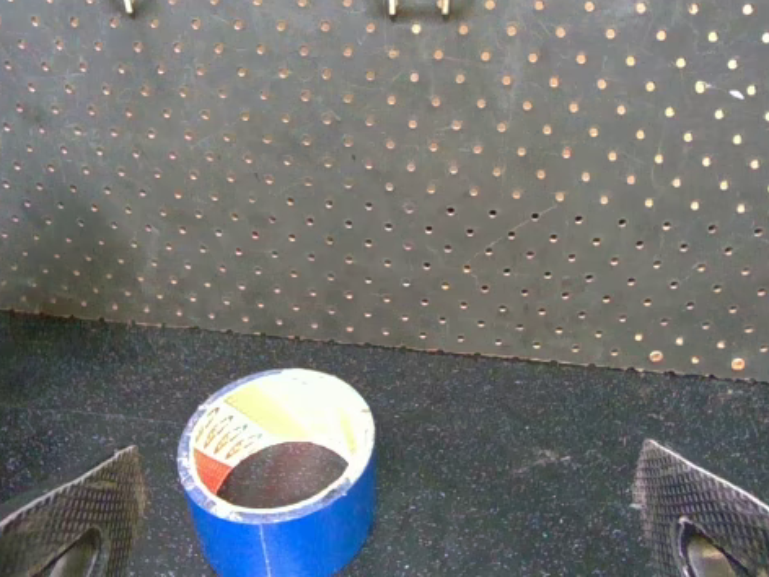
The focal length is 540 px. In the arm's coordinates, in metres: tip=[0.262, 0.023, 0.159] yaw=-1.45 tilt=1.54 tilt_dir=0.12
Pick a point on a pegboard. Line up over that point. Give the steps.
Pegboard: pixel (564, 176)
Where the gripper would land: below the picture
Offset right in the picture: about 0.098 m
Offset up in the picture: about 0.235 m
Picture right, in the arm's axes = (cos(yaw), sin(yaw)) = (cos(-1.45), sin(-1.45)) = (0.121, -0.993)
Picture up, in the arm's axes = (-sin(yaw), cos(yaw)) = (0.993, 0.121)
Move = offset right * picture right + offset up * picture up = 0.098 * (0.121, -0.993) + 0.235 * (0.993, 0.121) = (0.245, -0.069) m
New position = tip + move = (0.262, 0.023) + (0.245, -0.069) = (0.507, -0.046) m
Length of the move = sqrt(0.245^2 + (-0.069)^2) = 0.255 m
Already lined up (within 0.02 m)? 0.255 >= 0.02, so no
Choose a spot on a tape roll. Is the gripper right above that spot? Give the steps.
Tape roll: pixel (279, 436)
Where the gripper would land: below the picture
Offset right in the picture: about -0.062 m
Offset up in the picture: about 0.142 m
Picture right, in the arm's axes = (cos(yaw), sin(yaw)) = (cos(-1.45), sin(-1.45)) = (0.121, -0.993)
Picture up, in the arm's axes = (-sin(yaw), cos(yaw)) = (0.993, 0.121)
Move = offset right * picture right + offset up * picture up = -0.062 * (0.121, -0.993) + 0.142 * (0.993, 0.121) = (0.134, 0.079) m
New position = tip + move = (0.262, 0.023) + (0.134, 0.079) = (0.396, 0.102) m
Length of the move = sqrt(0.134^2 + 0.079^2) = 0.156 m
Lined up (within 0.02 m)? 0.156 >= 0.02, so no
